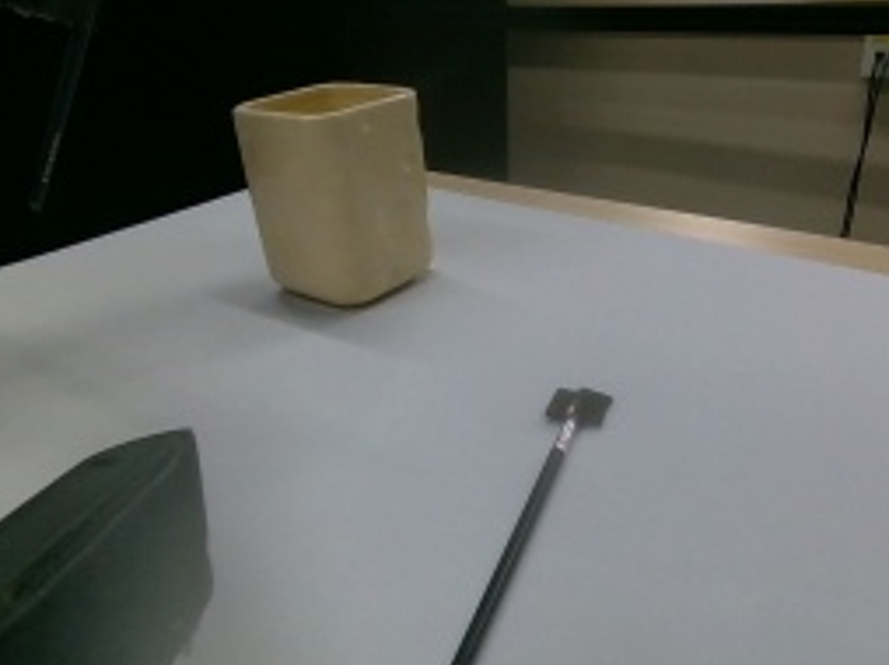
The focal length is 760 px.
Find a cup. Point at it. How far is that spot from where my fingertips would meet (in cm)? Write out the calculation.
Where the fingertips would meet: pixel (562, 463), depth ≈ 11.2 cm
Cup: pixel (334, 194), depth ≈ 40.2 cm
Ahead = object depth − fingertip depth = 40.2 − 11.2 = 29.0 cm
Right of the fingertips ≈ -9.7 cm
Down from the fingertips ≈ -12.1 cm
Total distance = √(ahead² + right² + down²) = √(29.0² + (-9.7)² + (-12.1)²) = 32.9 cm
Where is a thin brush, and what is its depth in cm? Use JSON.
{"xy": [523, 530], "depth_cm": 26.9}
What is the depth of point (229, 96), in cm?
101.6
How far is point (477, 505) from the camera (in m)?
0.286
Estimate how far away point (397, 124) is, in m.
0.416
